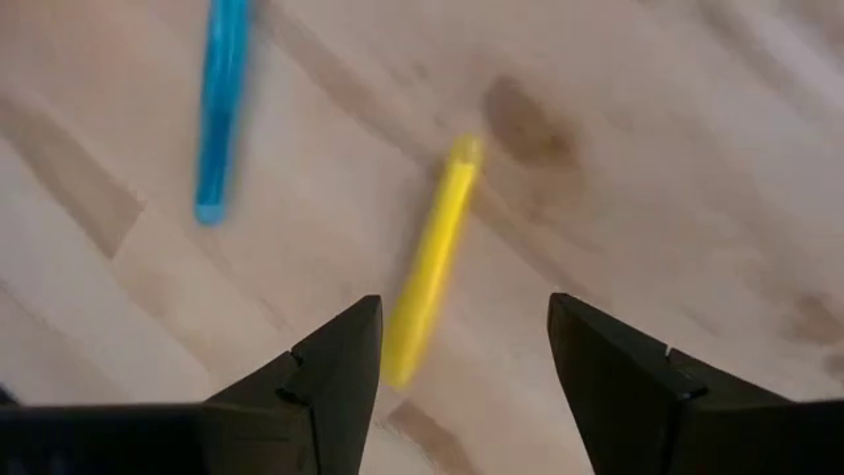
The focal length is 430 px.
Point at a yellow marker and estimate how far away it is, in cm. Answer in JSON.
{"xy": [412, 322], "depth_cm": 14.5}
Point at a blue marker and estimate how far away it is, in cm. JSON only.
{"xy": [232, 25], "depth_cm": 13.8}
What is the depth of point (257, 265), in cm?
16.4
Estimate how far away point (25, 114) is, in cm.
17.3
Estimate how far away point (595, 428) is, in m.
0.082
